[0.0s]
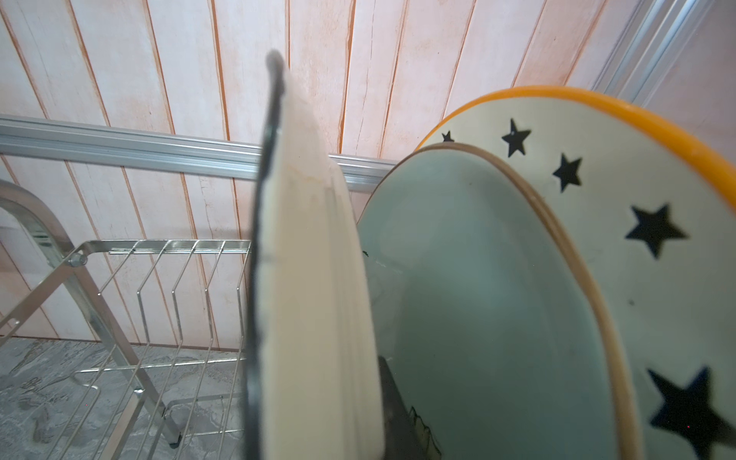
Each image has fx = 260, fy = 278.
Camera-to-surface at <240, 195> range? 357 mm
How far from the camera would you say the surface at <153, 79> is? 286 mm
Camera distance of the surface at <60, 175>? 337 mm
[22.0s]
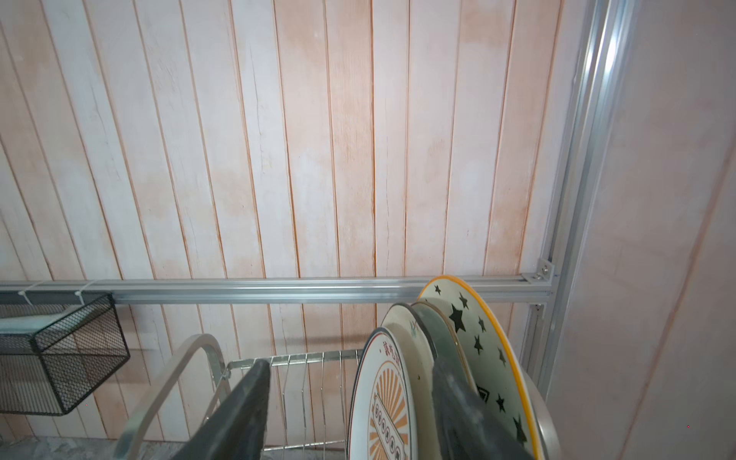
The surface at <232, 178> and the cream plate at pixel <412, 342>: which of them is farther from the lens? the surface at <232, 178>
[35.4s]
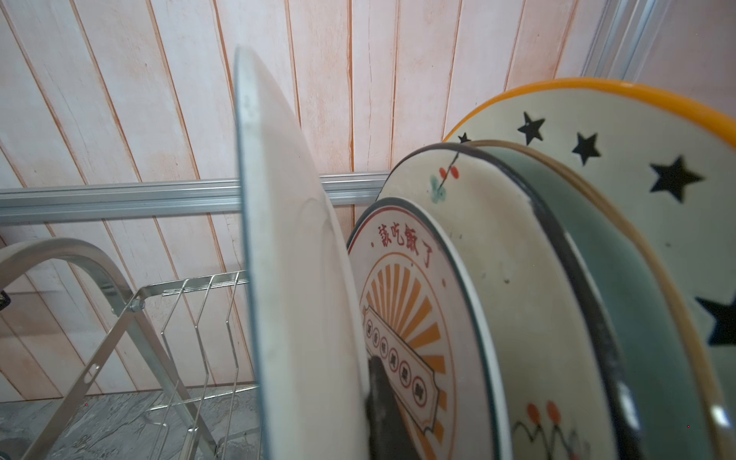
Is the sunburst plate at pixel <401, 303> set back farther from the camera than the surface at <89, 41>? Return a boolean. false
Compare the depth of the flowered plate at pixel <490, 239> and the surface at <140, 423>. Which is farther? the surface at <140, 423>
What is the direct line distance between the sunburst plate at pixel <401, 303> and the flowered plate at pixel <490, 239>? 61 mm
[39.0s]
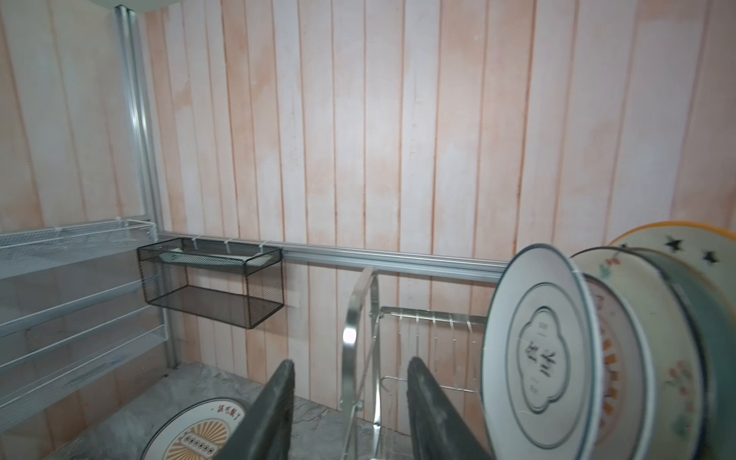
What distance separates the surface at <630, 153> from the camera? 374 mm
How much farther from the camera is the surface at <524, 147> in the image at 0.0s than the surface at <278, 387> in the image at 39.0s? 28 mm
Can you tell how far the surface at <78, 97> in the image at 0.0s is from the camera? 293 mm
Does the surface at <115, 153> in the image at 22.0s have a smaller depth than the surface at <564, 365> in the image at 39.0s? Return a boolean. false
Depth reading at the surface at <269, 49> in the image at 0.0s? 274 mm
